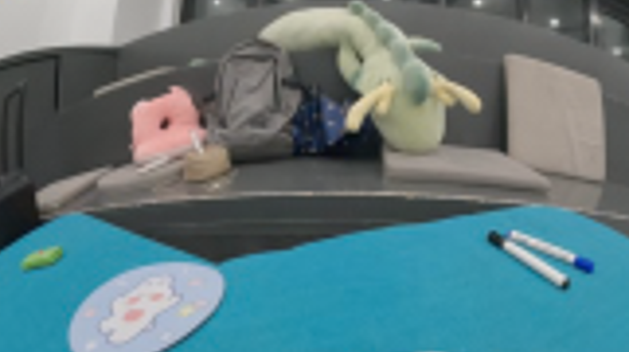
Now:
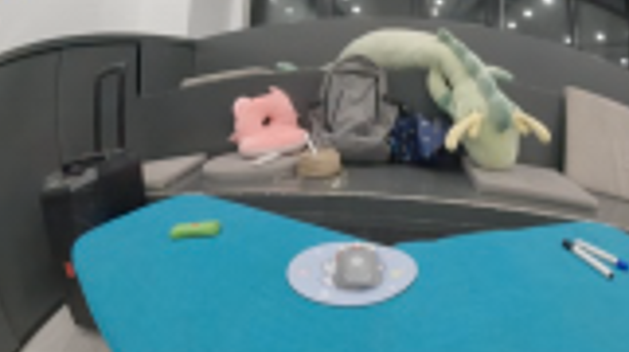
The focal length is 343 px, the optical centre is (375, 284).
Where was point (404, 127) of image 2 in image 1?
[306, 112]
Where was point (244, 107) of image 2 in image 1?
[141, 111]
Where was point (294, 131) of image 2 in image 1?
[193, 130]
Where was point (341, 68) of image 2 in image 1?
[237, 54]
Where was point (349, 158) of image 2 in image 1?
[244, 155]
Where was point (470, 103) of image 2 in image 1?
[380, 74]
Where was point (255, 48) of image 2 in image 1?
[174, 47]
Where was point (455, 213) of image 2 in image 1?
[351, 207]
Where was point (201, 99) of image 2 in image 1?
[108, 108]
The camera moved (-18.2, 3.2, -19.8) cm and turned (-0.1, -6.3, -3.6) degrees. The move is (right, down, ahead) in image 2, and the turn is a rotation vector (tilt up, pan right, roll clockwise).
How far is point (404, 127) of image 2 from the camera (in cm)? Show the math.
Match in image 1: (306, 112)
Lens distortion: too large to triangulate
Estimated depth ≈ 120.8 cm
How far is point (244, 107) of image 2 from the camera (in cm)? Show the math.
Match in image 1: (141, 111)
Lens distortion: too large to triangulate
Estimated depth ≈ 119.9 cm
